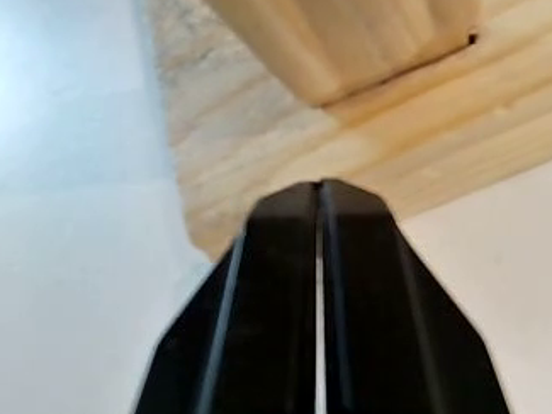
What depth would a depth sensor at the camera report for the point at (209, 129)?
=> 0.138 metres
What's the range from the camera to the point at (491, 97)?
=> 0.116 metres
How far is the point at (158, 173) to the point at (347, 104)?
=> 0.053 metres
